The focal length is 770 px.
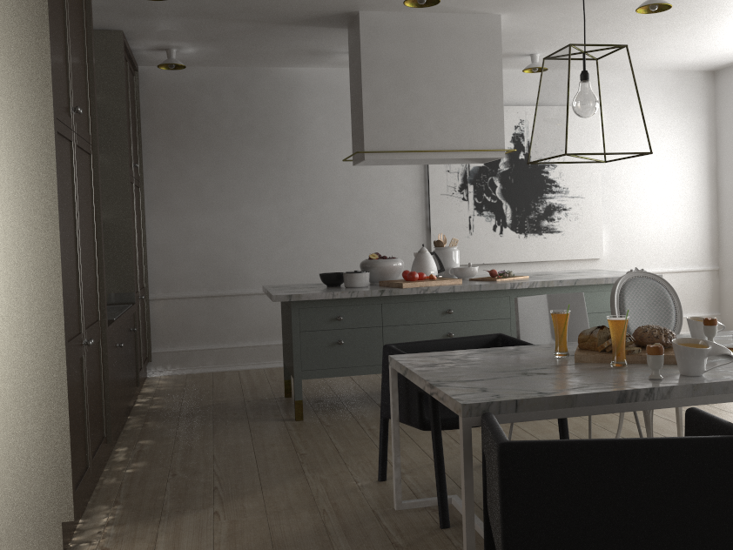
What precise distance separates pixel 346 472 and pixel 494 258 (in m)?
3.43

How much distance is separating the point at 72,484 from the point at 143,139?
378 centimetres

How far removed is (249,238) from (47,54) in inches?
141

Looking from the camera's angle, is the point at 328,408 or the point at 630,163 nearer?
the point at 328,408

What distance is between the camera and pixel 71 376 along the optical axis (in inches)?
112

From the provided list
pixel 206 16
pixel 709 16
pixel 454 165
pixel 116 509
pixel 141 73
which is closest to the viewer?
pixel 116 509

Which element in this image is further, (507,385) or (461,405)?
(507,385)

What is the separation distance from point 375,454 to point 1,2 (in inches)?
94.8

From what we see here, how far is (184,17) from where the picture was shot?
4.63 metres

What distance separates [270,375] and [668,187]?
3.86 meters

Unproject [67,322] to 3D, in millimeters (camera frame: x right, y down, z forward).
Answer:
(-1080, 171, 2815)

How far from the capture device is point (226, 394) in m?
5.17

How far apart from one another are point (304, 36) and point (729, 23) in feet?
9.50

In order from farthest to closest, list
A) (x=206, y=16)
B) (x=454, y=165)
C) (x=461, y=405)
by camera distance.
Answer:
(x=454, y=165) → (x=206, y=16) → (x=461, y=405)

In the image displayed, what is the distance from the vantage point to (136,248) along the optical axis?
5.39 metres

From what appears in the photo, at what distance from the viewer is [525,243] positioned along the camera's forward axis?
6.51m

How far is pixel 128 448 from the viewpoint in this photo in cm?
394

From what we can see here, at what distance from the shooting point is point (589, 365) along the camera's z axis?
2543mm

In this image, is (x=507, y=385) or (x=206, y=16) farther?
(x=206, y=16)

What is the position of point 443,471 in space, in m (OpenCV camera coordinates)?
(0.27, 0.69, 2.73)

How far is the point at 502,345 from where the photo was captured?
10.8ft

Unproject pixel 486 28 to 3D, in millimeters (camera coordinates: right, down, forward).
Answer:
(745, -1535, 4754)

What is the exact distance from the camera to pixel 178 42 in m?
5.20
